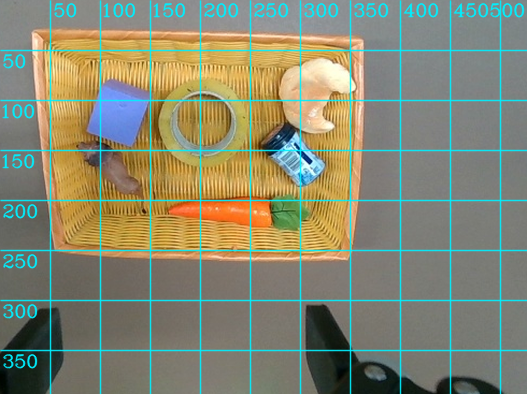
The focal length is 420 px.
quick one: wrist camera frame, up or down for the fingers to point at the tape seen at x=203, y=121 up
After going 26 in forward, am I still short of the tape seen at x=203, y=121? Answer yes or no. no
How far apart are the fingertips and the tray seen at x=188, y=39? about 15.1 in
